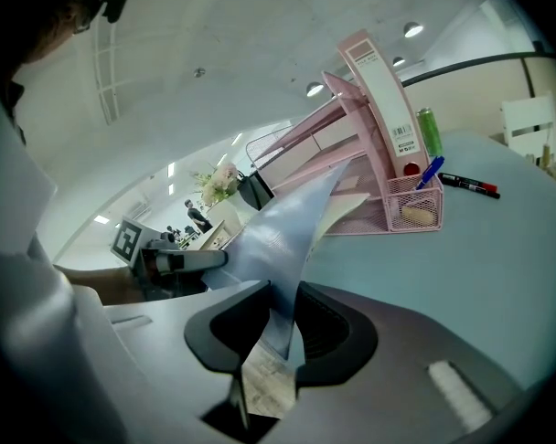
If I'm looking through this camera, how far away is point [216, 110]? Use millimeters.
2322mm
what depth is point [399, 294] at
Use millimeters.
132mm
Estimate the real-world distance between point [216, 110] and point [170, 160]. Use millimeters.
1469mm
Compare the depth of point [170, 160] and point [392, 111]; which is closer to the camera?
point [392, 111]
which one is more distant point [240, 131] or point [391, 235]
point [240, 131]
Estimate the distance between the camera and point [204, 259]. Use millimeters.
192mm
Tell me the distance between point [204, 259] and point [391, 235]. Use millimeters.
316mm
